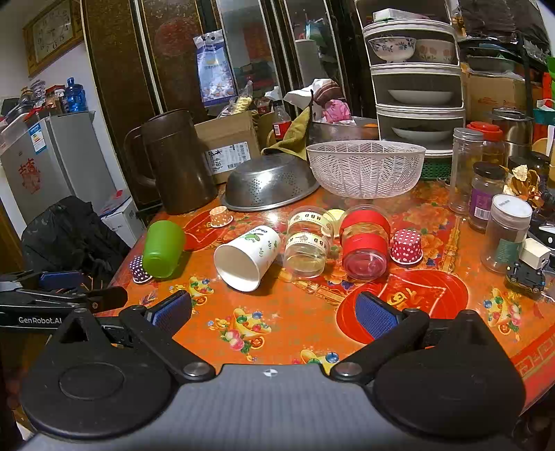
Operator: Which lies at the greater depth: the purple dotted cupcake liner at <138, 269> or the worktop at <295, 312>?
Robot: The purple dotted cupcake liner is further.
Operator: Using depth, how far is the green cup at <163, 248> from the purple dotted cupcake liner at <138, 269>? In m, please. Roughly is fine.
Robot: Somewhere around 0.07 m.
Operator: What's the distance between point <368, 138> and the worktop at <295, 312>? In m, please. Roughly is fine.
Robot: It's about 0.60 m.
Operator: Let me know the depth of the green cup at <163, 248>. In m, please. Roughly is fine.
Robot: Close to 0.39 m.
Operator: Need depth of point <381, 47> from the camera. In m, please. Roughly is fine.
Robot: Estimated at 0.41 m.
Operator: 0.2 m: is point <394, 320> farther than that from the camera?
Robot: No
